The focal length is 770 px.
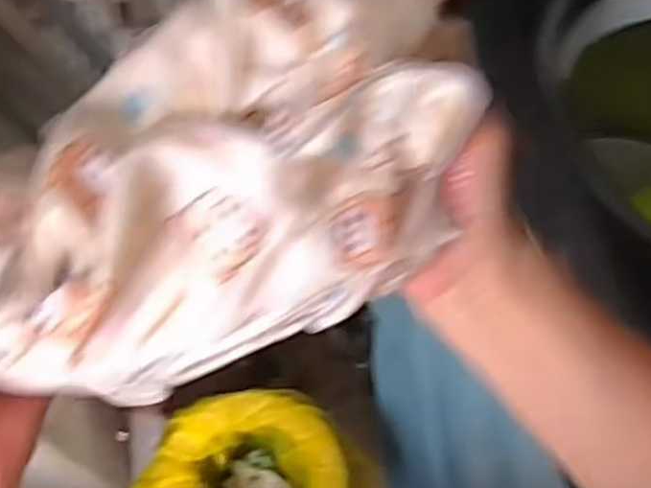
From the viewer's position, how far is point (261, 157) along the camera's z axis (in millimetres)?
247

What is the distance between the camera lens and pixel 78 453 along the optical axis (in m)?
1.103

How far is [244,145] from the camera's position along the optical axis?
0.806 feet

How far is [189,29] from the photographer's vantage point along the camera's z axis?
0.252 metres

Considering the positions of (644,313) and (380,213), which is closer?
(380,213)

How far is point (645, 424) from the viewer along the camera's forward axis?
308mm

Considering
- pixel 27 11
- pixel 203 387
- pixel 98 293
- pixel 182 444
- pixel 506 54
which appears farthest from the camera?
pixel 203 387

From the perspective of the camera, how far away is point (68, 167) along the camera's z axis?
26.1cm

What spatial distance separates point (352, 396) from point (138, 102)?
1.108 metres

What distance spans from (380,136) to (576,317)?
0.125m

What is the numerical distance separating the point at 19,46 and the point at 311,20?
0.390m

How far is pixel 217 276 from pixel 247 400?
84.6 cm

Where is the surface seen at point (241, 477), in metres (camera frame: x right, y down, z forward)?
(-0.122, 0.340, 1.126)

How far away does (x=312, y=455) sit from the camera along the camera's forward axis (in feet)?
3.461

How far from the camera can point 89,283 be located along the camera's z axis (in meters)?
0.242

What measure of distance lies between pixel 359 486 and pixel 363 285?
0.903m

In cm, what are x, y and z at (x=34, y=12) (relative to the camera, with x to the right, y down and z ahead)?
(-21.0, -16.6, 55.7)

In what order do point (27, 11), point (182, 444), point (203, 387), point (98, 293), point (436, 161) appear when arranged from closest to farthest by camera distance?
point (98, 293) → point (436, 161) → point (27, 11) → point (182, 444) → point (203, 387)

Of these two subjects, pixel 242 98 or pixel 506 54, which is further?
pixel 506 54

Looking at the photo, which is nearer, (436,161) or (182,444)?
(436,161)

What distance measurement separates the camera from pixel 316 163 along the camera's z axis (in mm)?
250

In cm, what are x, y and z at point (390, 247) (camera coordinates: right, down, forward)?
(2.3, 0.1, 27.5)

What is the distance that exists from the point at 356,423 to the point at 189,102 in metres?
1.143
